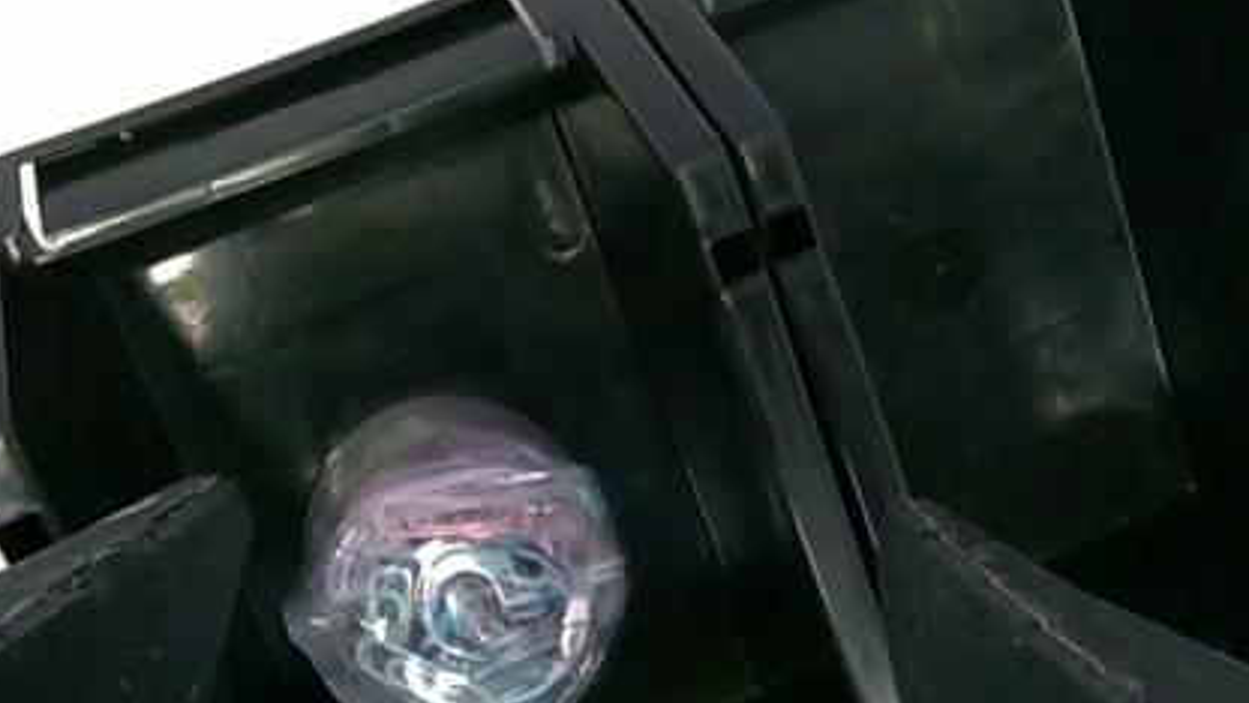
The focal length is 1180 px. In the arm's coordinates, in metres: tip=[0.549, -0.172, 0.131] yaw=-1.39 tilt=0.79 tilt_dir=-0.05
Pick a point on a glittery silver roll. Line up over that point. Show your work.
Glittery silver roll: pixel (460, 575)
Going straight down, the gripper lands at: (489, 437)
Gap right in the picture ≈ -0.005 m
Gap up in the picture ≈ -0.024 m
Picture right, in the arm's axes = (cos(yaw), sin(yaw)) = (cos(-1.39), sin(-1.39)) = (0.180, -0.984)
Picture up, in the arm's axes = (-sin(yaw), cos(yaw)) = (0.984, 0.180)
Move = gap right * picture right + gap up * picture up = -0.005 * (0.180, -0.984) + (-0.024) * (0.984, 0.180) = (-0.025, 0.001) m
New position = tip + move = (0.549, -0.172) + (-0.025, 0.001) = (0.524, -0.171) m
Length of the move = sqrt((-0.025)^2 + 0.001^2) = 0.025 m
Lined up before moving (within 0.02 m)? 0.025 >= 0.02, so no
